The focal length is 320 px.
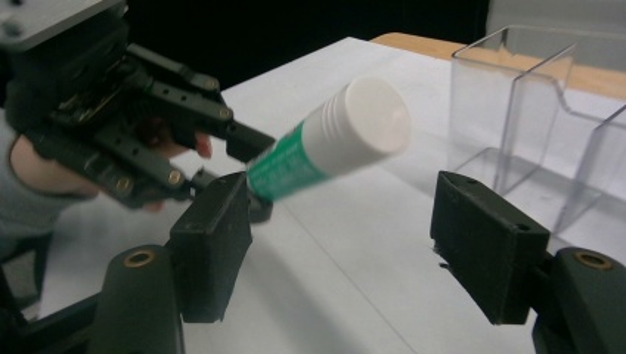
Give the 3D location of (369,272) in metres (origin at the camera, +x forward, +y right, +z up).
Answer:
(0.210, 0.038, -0.063)

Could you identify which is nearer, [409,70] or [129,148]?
[129,148]

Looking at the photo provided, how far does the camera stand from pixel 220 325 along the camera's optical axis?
20.4 centimetres

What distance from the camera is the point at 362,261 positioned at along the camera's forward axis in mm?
218

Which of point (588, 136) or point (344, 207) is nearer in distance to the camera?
point (588, 136)

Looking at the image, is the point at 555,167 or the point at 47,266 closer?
the point at 555,167

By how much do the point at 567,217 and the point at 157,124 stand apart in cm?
25.8

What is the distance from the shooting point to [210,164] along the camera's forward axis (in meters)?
0.353

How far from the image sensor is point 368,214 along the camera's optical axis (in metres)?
0.250

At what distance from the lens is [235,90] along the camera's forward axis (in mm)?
499

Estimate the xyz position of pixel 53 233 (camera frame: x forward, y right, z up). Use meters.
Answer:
(0.315, -0.256, -0.057)

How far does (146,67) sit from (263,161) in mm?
94

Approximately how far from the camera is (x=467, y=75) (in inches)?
7.59

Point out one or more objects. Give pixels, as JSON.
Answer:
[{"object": "white cap", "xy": [366, 127]}]

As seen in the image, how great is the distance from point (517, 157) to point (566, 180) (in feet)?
0.090

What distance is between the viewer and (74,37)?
144mm

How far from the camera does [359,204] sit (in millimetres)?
260

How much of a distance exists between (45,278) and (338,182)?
26.4 centimetres
